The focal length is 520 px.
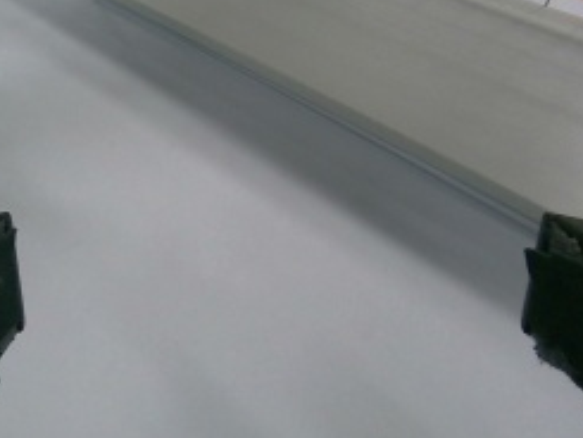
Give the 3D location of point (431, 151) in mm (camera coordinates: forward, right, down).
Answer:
(251, 65, -32)

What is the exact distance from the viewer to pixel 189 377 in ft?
0.638

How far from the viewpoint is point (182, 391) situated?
0.191 metres

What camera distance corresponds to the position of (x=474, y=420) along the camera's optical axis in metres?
0.193

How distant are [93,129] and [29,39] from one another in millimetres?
108

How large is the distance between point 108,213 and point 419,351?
0.149 m

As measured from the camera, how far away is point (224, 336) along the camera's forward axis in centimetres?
20.5

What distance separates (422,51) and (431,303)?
15.3 cm

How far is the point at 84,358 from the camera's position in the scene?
19.6 cm

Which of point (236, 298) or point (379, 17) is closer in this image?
point (236, 298)

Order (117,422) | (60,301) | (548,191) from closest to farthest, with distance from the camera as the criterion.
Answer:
(117,422), (60,301), (548,191)

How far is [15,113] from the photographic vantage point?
27.7 centimetres

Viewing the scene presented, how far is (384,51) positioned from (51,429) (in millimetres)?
251

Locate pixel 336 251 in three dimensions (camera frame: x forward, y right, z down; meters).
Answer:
(0.233, 0.019, 0.014)

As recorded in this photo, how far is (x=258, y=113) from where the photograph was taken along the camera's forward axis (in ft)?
0.936

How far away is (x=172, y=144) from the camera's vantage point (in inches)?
10.56

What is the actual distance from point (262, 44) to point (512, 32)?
14.5cm

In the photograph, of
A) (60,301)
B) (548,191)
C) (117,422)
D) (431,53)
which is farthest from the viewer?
(431,53)

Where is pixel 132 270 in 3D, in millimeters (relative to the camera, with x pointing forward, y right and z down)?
(220, -70, 22)

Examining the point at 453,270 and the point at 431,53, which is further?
the point at 431,53

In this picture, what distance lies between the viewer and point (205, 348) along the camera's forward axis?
7.94 inches

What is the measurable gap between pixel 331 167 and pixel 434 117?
0.184ft

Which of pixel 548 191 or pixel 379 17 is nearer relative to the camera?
pixel 548 191
